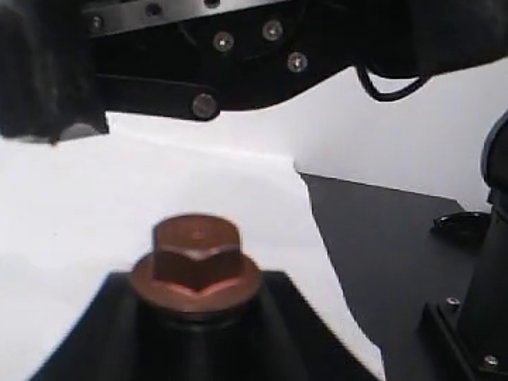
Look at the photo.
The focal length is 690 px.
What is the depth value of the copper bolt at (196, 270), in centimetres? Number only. 10.1
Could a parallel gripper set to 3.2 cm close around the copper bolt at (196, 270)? yes
